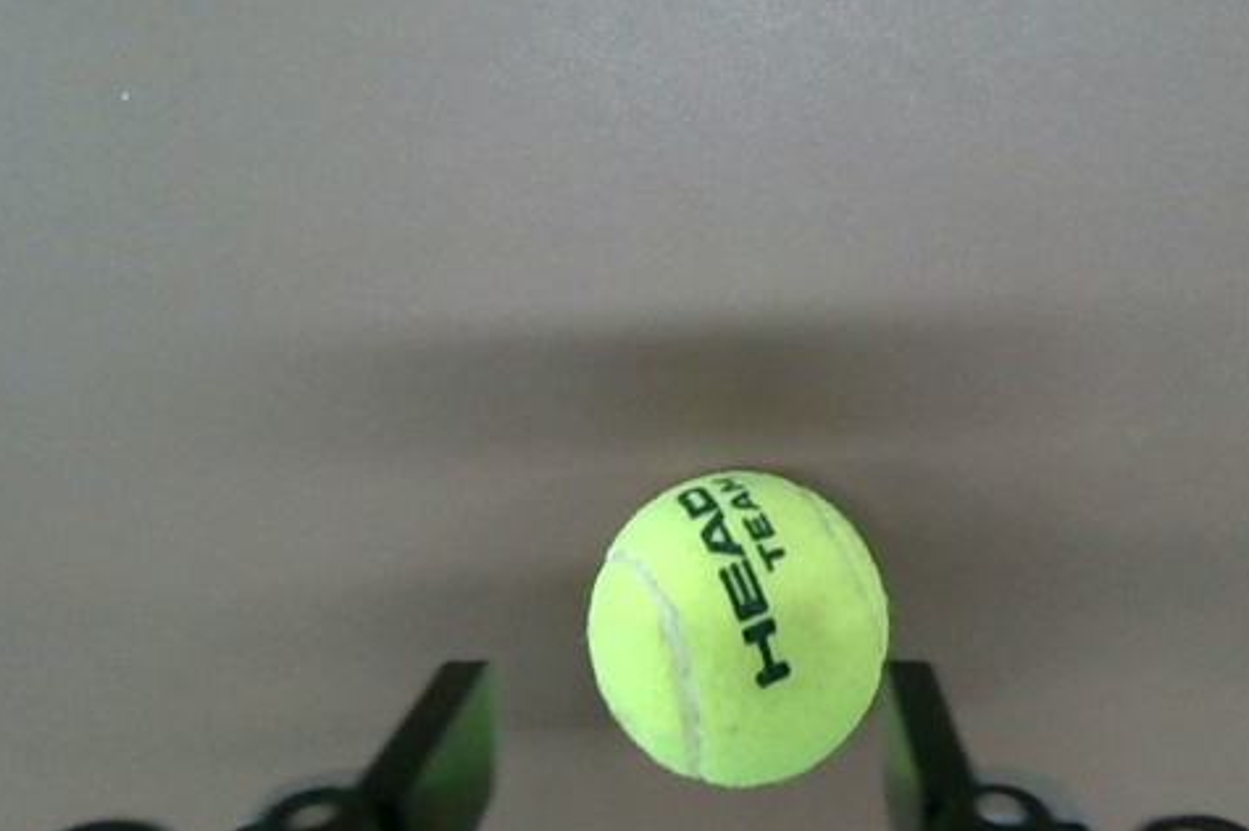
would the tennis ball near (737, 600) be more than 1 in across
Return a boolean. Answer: True
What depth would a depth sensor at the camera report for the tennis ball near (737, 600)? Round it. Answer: 8 in.
